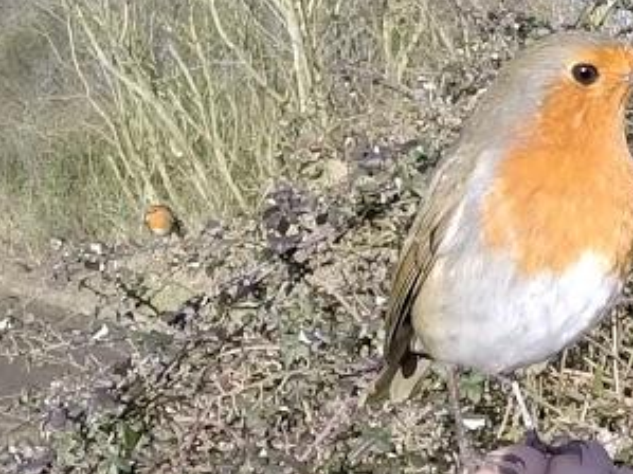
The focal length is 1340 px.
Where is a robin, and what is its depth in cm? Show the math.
Position in the image: (523, 223)
Opposite edges: (460, 451), (612, 41)
Size in pixels = √((612 - 460)² + (451 - 41)²) = 437 px
Physical size ≈ 11.0 cm
Distance from the camera = focal length · physical size / size in pixels = 1340 · 11.0 / 437 = 33.7 cm
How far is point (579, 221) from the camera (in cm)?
32.6
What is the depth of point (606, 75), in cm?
33.8
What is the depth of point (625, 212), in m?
0.331
